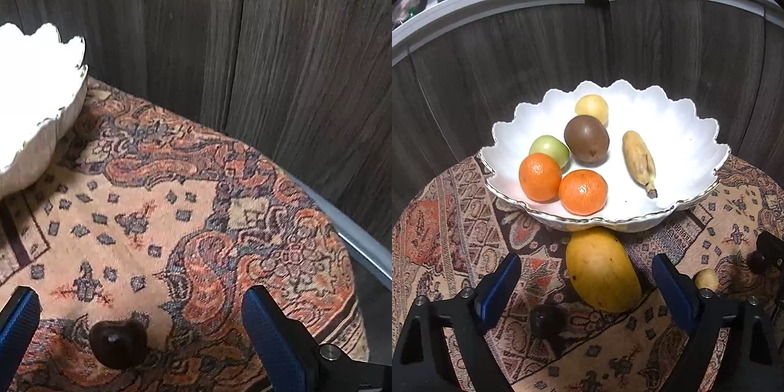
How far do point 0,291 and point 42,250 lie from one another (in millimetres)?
38

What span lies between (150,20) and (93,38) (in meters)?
0.130

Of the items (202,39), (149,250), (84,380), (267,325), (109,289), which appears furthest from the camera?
(202,39)

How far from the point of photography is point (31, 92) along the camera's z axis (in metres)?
0.248

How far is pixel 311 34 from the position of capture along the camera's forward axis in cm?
19.8

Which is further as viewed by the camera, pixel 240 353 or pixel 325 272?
pixel 325 272

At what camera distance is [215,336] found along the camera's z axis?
15.2 centimetres

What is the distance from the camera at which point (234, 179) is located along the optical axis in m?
0.222

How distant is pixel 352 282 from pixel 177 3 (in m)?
0.277

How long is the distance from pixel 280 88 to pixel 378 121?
0.293 feet

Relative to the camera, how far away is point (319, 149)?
257mm

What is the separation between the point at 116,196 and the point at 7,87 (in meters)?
0.190

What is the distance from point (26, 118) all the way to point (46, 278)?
0.154 m

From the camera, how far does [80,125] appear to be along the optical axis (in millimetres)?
240

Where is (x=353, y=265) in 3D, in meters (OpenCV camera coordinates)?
(0.167, 0.068, 0.286)

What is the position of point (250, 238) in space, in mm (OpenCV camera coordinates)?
(35, 26, 192)

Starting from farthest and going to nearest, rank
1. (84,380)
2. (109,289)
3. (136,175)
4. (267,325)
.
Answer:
(136,175) → (109,289) → (84,380) → (267,325)

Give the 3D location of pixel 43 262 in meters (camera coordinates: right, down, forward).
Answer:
(-0.092, 0.041, 0.166)

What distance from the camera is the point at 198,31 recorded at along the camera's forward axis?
261mm

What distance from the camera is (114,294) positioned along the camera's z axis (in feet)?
0.519

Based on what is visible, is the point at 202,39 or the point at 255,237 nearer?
the point at 255,237

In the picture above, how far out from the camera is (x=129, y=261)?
0.170 meters

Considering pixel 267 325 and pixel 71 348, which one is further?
pixel 71 348
